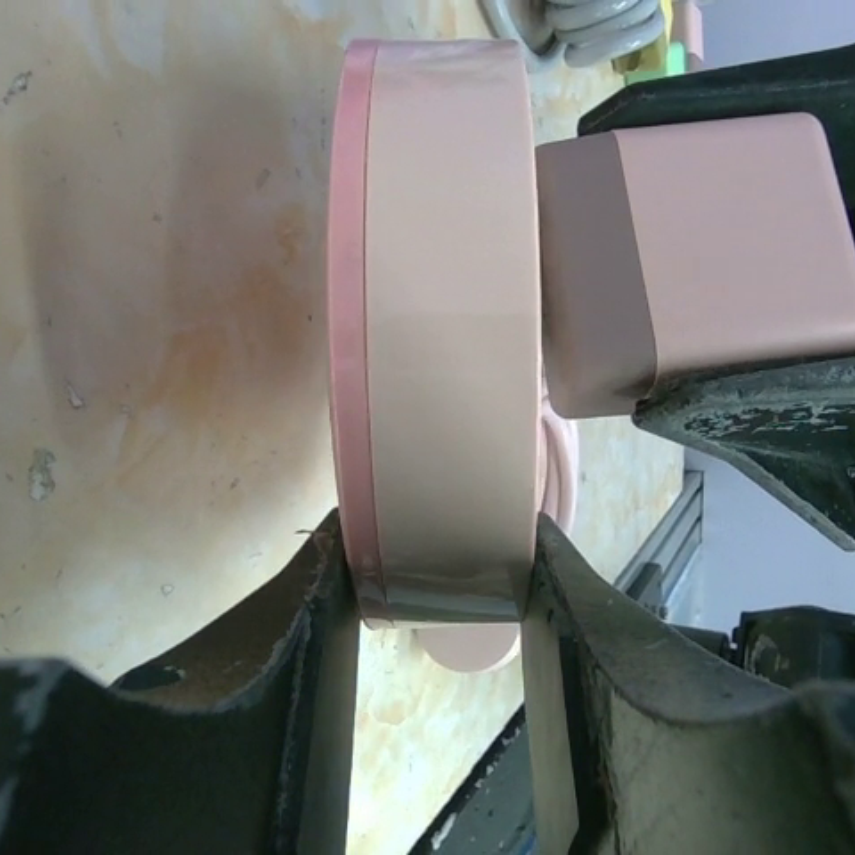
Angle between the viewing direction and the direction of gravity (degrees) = 61
